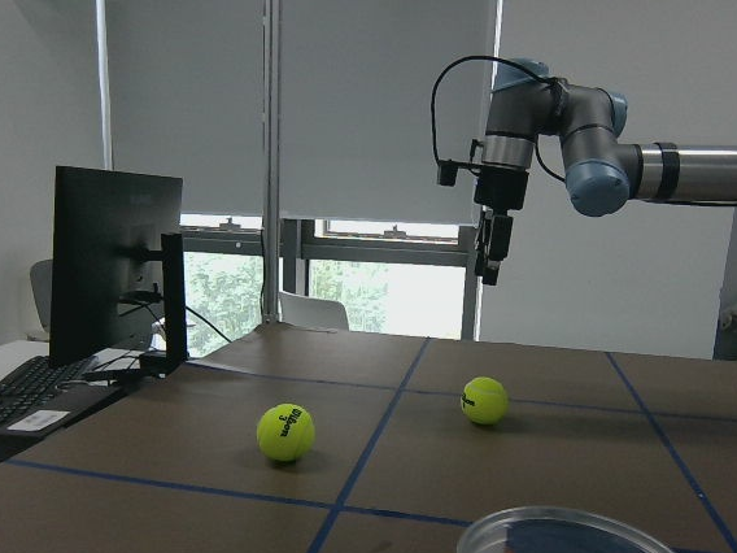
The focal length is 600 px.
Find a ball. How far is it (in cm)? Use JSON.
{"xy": [286, 431], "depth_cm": 69.2}
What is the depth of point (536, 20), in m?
1.619
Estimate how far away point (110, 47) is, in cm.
188.0
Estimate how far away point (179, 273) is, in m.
1.031
